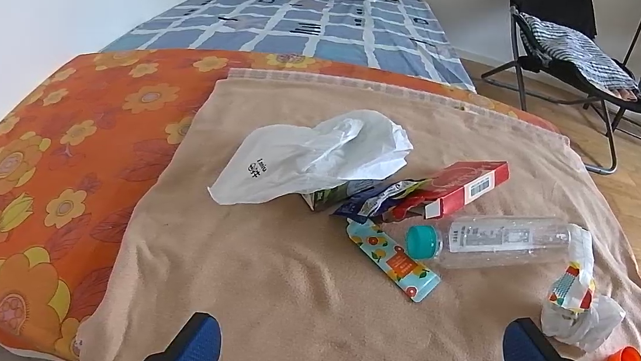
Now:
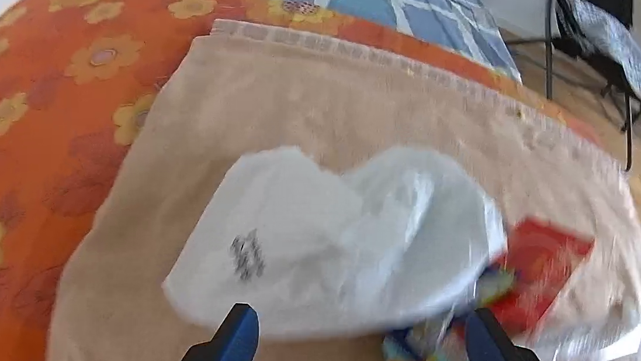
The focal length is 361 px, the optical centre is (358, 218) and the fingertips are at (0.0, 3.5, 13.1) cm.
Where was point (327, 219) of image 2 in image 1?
[298, 140]
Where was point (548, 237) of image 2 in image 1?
[469, 165]
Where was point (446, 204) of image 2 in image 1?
[370, 131]
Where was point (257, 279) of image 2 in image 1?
[262, 174]
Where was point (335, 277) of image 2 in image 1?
[303, 164]
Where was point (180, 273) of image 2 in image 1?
[217, 185]
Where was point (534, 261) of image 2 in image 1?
[453, 175]
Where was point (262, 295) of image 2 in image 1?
[264, 181]
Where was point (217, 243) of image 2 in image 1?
[239, 169]
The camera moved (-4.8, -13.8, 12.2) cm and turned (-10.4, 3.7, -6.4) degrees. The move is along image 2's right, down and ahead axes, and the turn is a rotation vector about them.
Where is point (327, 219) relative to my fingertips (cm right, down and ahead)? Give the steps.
Match in image 1: (298, 140)
Lens distortion: small
Corrected for the turn = (298, 140) rotated by (10.4, -3.7, 6.4) degrees = (283, 58)
Parallax in y = 58 - 219 = -161 px
Pixels from centre = 58 - 218 = -160 px
Depth = (focal length * move down - pixels from centre * move ahead) / parallax = (361 * (-13.8) - (-160) * 12.2) / (-161) = (-4981.8 - (-1952)) / (-161) = -3029.8 / (-161) = 18.8 cm
Right of the camera = (x - centre x) * depth / focal length = (327 - 358) * 18.8 / 361 = -1.6 cm
Down from the camera = (y - centre y) * depth / focal length = (219 - 218) * 18.8 / 361 = 0.1 cm
Offset = (right, down, depth) - fingertips = (-1.6, 0.1, 18.8) - (0.0, 3.5, 13.1) = (-1.6, -3.4, 5.7) cm
Would the fingertips close on that exact spot? no
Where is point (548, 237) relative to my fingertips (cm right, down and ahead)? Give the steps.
Match in image 1: (469, 165)
Lens distortion: significant, but it mostly cancels in the depth
Corrected for the turn = (469, 165) rotated by (10.4, -3.7, 6.4) degrees = (457, 109)
Parallax in y = 109 - 237 = -128 px
Pixels from centre = 109 - 218 = -109 px
Depth = (focal length * move down - pixels from centre * move ahead) / parallax = (361 * (-13.8) - (-109) * 12.2) / (-128) = (-4981.8 - (-1329.8)) / (-128) = -3652 / (-128) = 28.5 cm
Right of the camera ~ 16.7 cm
Down from the camera ~ 1.7 cm
Offset = (right, down, depth) - fingertips = (16.7, 1.7, 28.5) - (0.0, 3.5, 13.1) = (16.7, -1.8, 15.4) cm
Would the fingertips close on that exact spot? no
